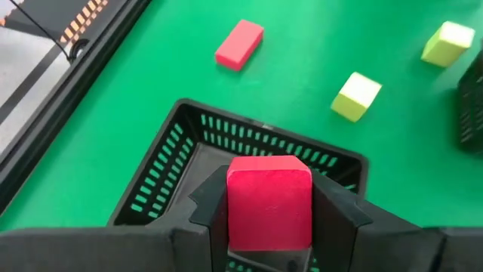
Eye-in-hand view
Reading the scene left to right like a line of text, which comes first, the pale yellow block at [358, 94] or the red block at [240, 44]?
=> The red block
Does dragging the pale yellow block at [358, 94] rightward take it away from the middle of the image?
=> Yes
